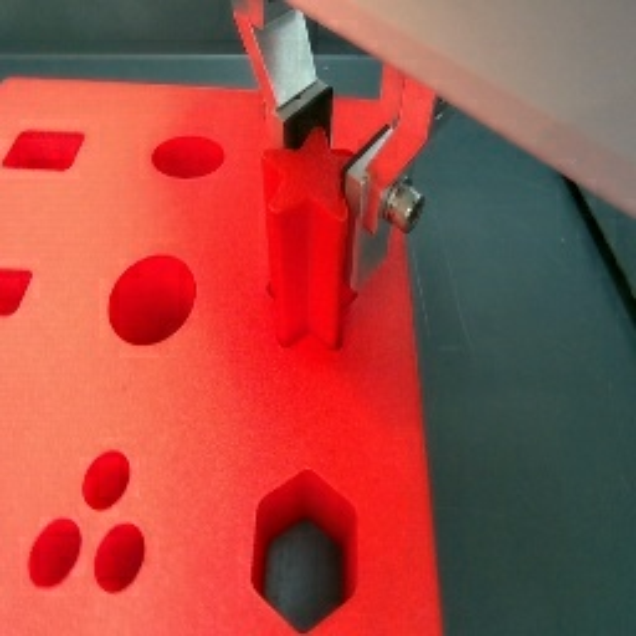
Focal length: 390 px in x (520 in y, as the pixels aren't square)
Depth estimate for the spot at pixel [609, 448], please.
Roughly 19.5 cm from the viewpoint.
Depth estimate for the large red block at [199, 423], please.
Roughly 13.7 cm from the viewpoint.
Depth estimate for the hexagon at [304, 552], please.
Roughly 15.9 cm from the viewpoint.
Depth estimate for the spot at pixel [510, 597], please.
Roughly 16.5 cm from the viewpoint.
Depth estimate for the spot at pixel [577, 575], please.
Roughly 16.9 cm from the viewpoint.
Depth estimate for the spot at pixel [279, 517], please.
Roughly 14.3 cm from the viewpoint.
